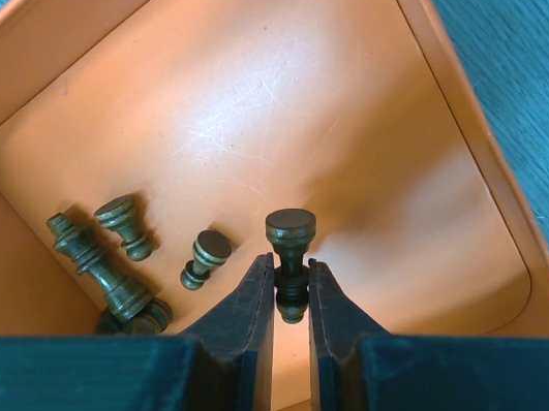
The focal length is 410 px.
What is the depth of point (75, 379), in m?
0.03
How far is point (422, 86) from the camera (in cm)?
14.3
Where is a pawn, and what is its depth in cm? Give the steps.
Location: (118, 215)
Opposite edges: (110, 202), (140, 261)
Span in pixels = sqrt((140 - 110)**2 + (261 - 202)**2) = 66 px
True span ~ 2.8 cm
Depth = focal length * true span / span in pixels = 410 * 2.8 / 66 = 17.4 cm
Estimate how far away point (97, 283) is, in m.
0.18
